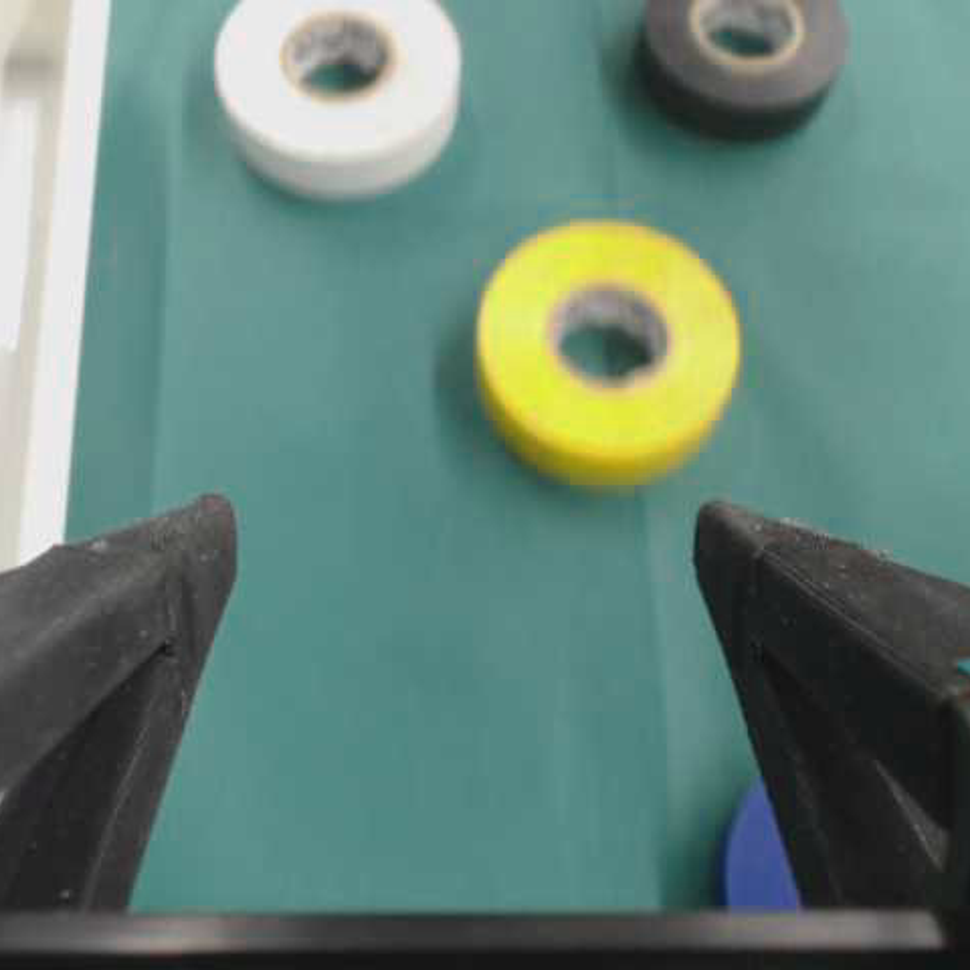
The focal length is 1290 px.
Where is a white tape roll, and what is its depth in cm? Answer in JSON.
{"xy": [358, 136], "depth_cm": 38.6}
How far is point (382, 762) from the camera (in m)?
0.327
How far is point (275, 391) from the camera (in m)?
0.370
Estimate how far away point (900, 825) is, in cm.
12.7
